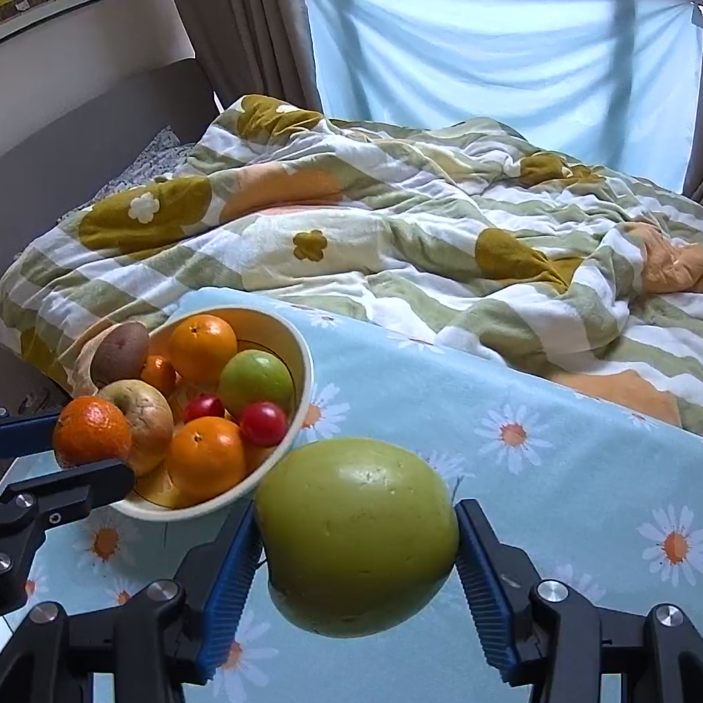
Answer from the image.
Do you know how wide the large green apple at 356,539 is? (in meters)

I'd put it at 0.047 m.

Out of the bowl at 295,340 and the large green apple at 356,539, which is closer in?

The closer one is the large green apple.

